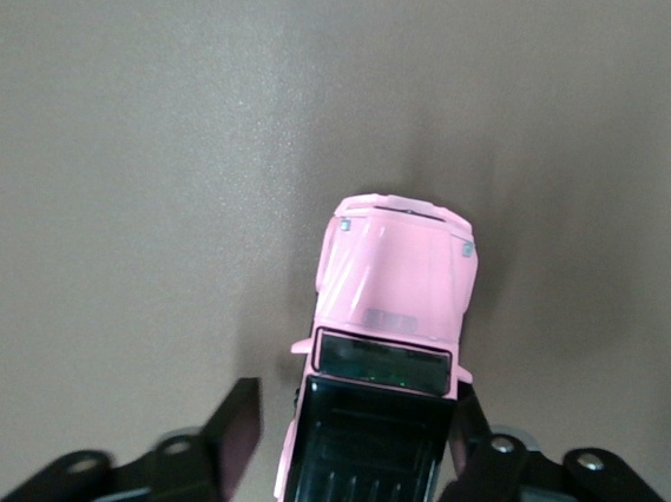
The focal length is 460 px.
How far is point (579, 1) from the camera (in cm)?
16.1
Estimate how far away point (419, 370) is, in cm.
13.4
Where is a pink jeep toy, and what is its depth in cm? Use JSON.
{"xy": [375, 402], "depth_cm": 12.6}
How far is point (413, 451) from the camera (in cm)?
12.7
